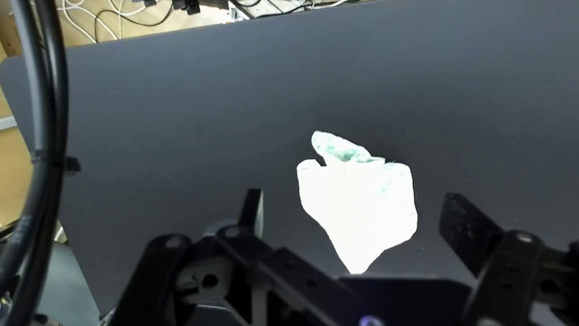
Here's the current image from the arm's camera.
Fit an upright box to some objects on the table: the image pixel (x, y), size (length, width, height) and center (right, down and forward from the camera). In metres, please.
- white cloth: [364, 203]; [0.194, 0.159, 0.051]; [0.093, 0.058, 0.484] m

